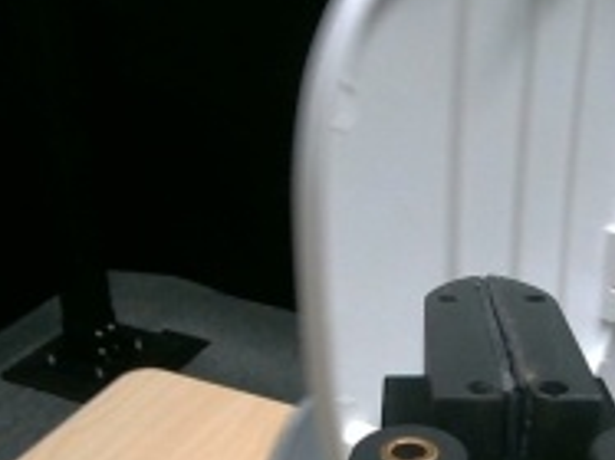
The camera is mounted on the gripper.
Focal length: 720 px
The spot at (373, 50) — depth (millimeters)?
120 mm
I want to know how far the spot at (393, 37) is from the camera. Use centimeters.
12.4 cm
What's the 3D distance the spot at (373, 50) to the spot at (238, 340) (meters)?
1.732 m
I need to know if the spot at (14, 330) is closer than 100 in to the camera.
yep
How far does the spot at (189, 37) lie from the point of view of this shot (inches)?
61.0 in
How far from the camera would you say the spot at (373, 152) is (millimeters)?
126 mm
